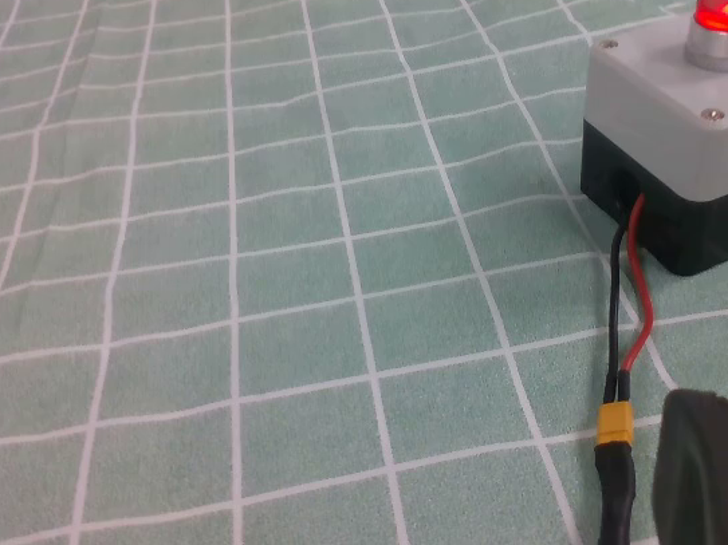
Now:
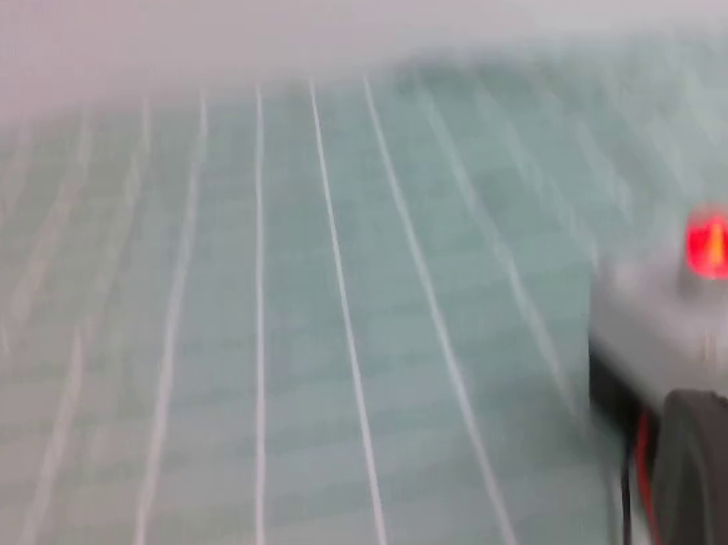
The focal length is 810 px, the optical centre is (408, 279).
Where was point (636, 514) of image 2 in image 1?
[624, 291]
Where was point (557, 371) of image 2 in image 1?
[547, 155]
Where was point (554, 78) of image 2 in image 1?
out of view
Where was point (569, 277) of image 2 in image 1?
[561, 61]
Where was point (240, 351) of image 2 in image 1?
[212, 141]
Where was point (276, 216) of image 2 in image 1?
[244, 0]
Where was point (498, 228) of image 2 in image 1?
[486, 10]
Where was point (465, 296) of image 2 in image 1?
[451, 82]
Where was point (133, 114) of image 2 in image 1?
out of view
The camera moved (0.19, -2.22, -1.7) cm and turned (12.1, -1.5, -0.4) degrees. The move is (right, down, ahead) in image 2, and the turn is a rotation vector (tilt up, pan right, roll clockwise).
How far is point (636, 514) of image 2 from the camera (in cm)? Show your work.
Same point in image 1: (624, 291)
Lens distortion: small
With the camera's turn undone = (624, 291) rotated by (-12.1, 1.5, 0.4) degrees = (652, 468)
Parallax in y = 468 - 514 = -46 px
Pixels from centre = 468 - 279 = 189 px
Depth = (focal length * move down - pixels from centre * move ahead) / parallax = (810 * (-2.22) - 189 * (-1.7)) / (-46) = (-1798.2 - (-321.3)) / (-46) = -1476.9 / (-46) = 32.1 cm
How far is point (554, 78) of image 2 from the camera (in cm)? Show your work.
Same point in image 1: out of view, so can't triangulate
Depth ~ 76.1 cm
